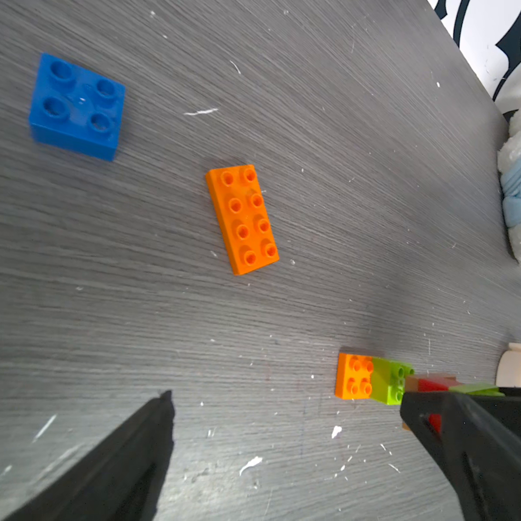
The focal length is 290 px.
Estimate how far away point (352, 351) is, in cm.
25.4
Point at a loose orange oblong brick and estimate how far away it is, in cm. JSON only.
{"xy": [241, 218], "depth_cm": 18.7}
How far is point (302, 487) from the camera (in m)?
0.208
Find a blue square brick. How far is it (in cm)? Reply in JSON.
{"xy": [77, 106], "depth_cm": 13.0}
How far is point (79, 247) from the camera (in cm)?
14.1
